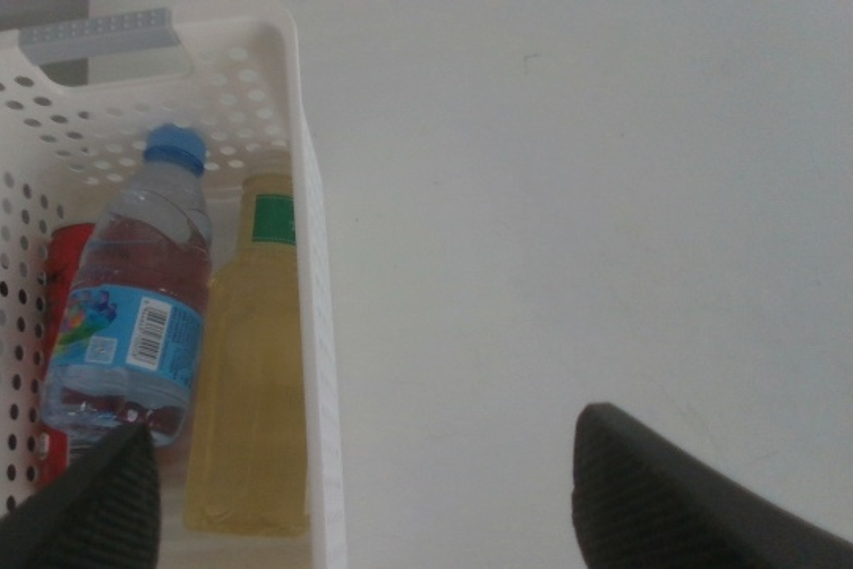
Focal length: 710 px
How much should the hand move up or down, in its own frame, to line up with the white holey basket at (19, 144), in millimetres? up: 6
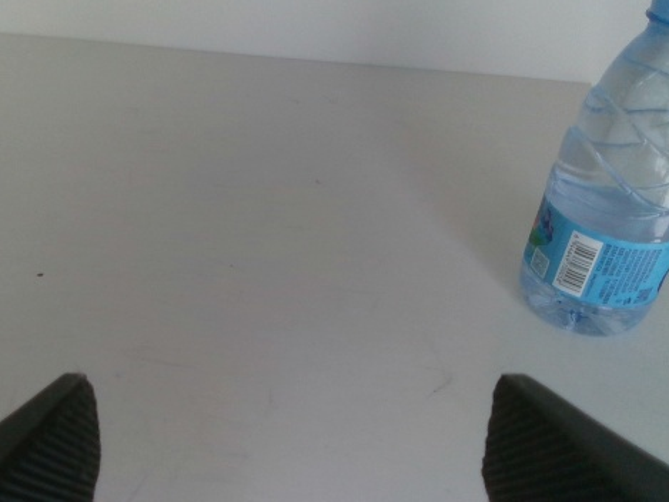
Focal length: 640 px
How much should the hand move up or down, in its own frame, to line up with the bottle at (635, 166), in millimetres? up: 6
